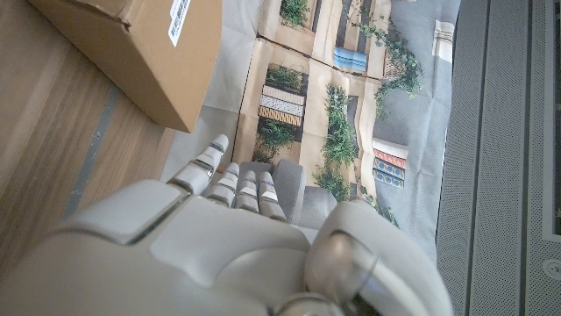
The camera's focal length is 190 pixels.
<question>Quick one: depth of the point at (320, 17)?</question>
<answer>66.0 cm.</answer>
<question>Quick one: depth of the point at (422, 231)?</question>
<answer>68.2 cm.</answer>
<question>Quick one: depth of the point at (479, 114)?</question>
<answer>118.2 cm.</answer>
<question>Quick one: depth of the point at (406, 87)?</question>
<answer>68.3 cm.</answer>
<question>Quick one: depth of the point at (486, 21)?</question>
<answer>126.3 cm.</answer>
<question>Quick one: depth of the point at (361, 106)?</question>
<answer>66.0 cm.</answer>
